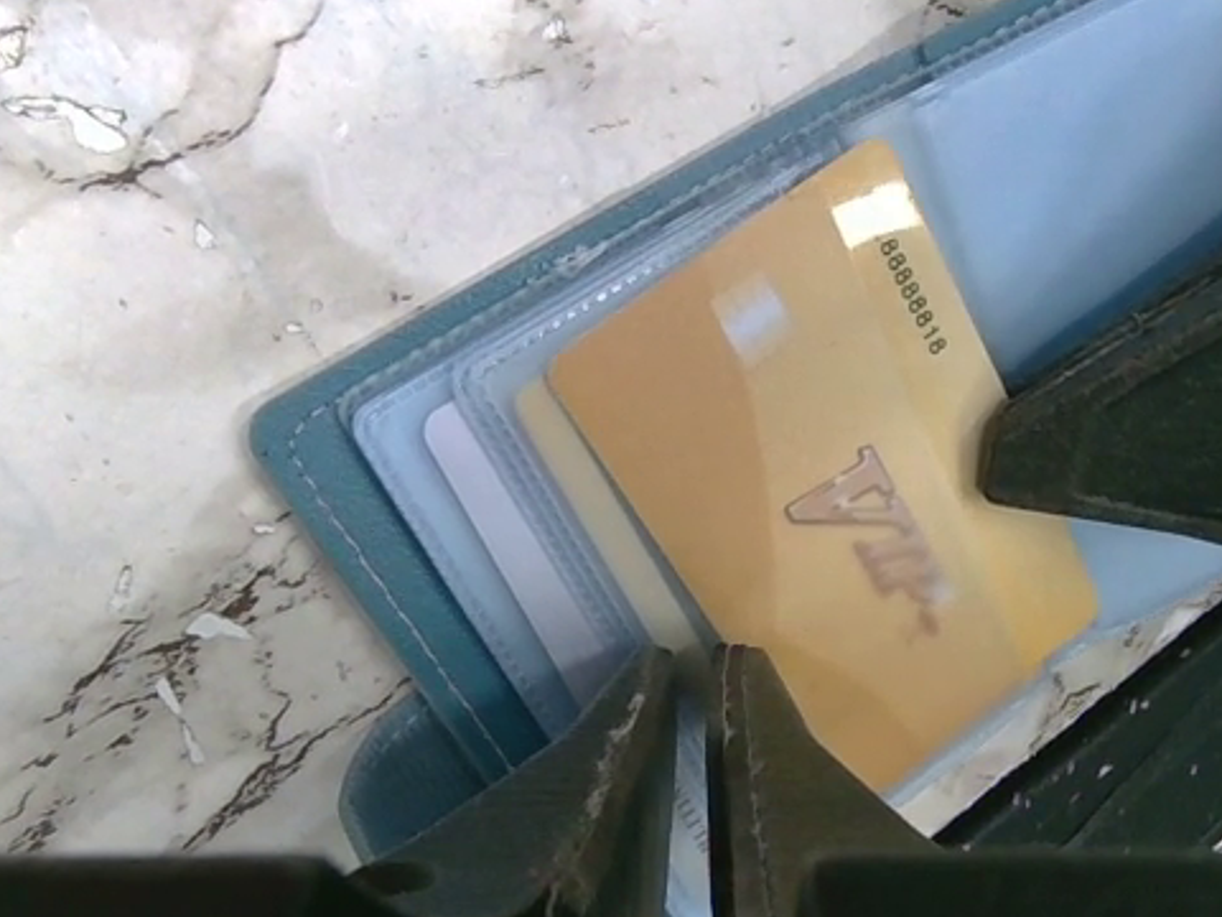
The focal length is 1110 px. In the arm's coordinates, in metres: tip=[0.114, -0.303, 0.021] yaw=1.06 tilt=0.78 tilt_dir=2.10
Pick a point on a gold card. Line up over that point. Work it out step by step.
Gold card: pixel (782, 396)
Spot straight below the gripper: (662, 642)
Gap right in the image ≈ 0.013 m
Gap up in the image ≈ 0.036 m
Image right, in the arm's axes = (cos(yaw), sin(yaw)) = (cos(1.06), sin(1.06)) = (0.489, 0.872)
Image up, in the arm's axes = (-sin(yaw), cos(yaw)) = (-0.872, 0.489)
Move = gap right · image right + gap up · image up = 0.013 · (0.489, 0.872) + 0.036 · (-0.872, 0.489) = (-0.025, 0.029) m
Target = tip + move = (0.114, -0.303) + (-0.025, 0.029) = (0.089, -0.274) m
Length of the move = √((-0.025)² + 0.029²) = 0.038 m
Lined up to begin with (within 0.02 m)? 0.038 ≥ 0.02, so no
